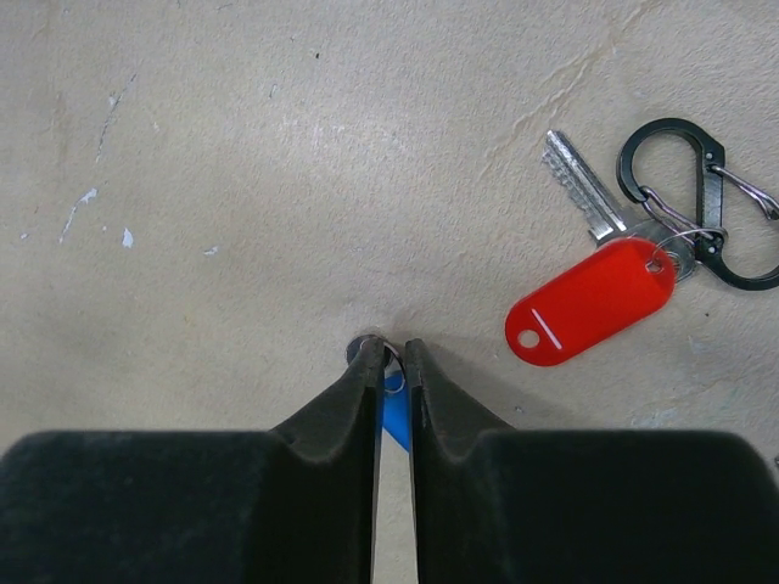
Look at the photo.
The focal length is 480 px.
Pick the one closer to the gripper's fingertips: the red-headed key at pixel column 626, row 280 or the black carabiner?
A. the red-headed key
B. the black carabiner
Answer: A
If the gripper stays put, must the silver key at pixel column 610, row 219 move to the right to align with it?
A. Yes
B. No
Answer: B
